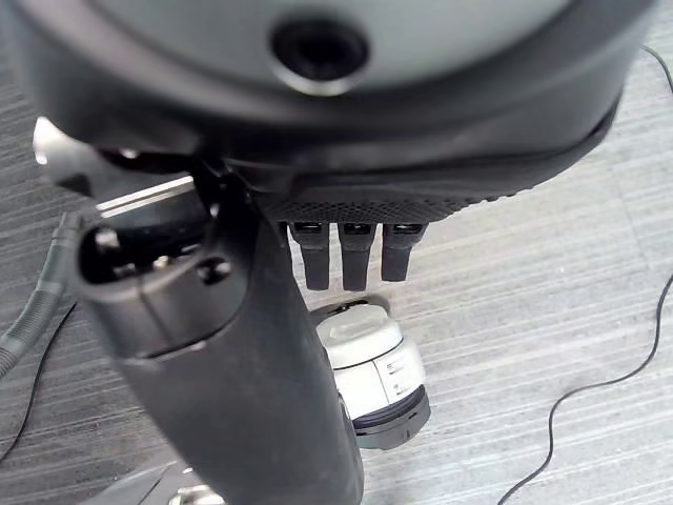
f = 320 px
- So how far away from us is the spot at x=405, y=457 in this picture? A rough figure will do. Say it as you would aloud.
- fifty-eight centimetres
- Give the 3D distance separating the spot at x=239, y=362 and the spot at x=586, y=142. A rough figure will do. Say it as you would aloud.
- eight centimetres
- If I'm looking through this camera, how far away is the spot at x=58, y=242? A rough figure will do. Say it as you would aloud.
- sixty-six centimetres
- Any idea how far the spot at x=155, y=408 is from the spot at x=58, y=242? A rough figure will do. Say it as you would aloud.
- eighty-one centimetres
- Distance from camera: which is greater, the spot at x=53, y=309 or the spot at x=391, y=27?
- the spot at x=53, y=309
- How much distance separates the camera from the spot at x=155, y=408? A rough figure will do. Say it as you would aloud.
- six centimetres
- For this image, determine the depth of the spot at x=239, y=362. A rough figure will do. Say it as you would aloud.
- six centimetres
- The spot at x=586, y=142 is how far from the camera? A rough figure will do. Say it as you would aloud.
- six centimetres
